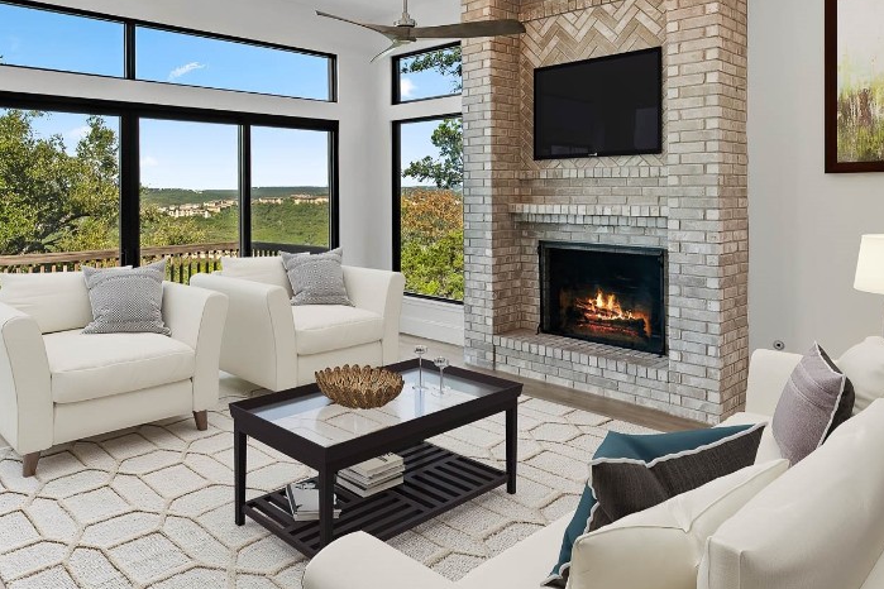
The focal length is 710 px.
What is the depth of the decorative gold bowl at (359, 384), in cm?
277.9
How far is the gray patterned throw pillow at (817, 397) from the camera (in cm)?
175.7
